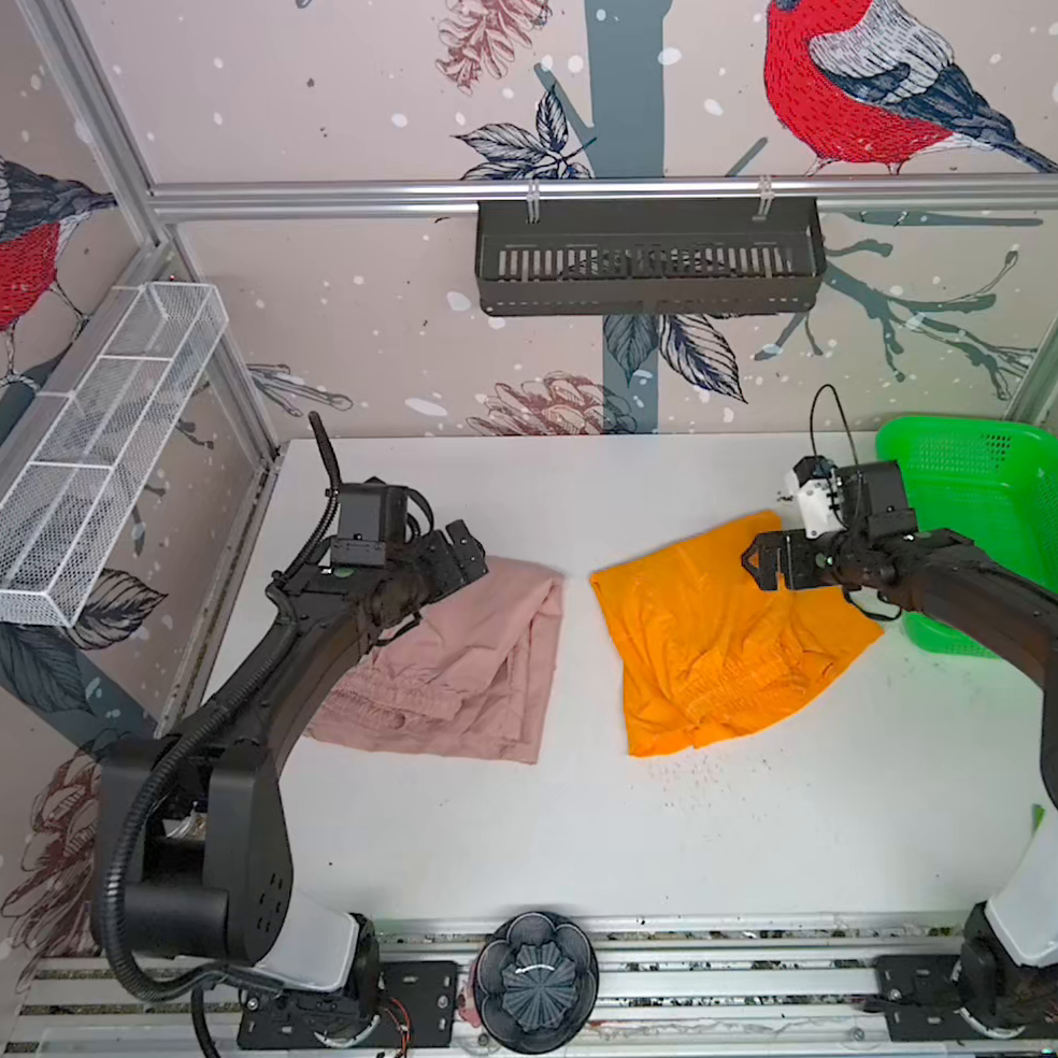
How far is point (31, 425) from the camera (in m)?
0.75
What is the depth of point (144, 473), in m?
0.78
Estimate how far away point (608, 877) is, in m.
0.82
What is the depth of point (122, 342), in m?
0.86
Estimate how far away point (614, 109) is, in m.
0.90
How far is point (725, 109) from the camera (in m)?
0.90
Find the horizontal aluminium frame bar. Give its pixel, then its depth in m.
(173, 197), 0.929 m
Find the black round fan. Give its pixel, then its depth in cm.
(537, 974), 75.2 cm
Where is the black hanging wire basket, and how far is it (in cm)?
(561, 263), 107.6 cm
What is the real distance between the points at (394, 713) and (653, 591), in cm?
34.6
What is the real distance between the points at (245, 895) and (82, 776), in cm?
54.9
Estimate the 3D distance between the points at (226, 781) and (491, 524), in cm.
73.6
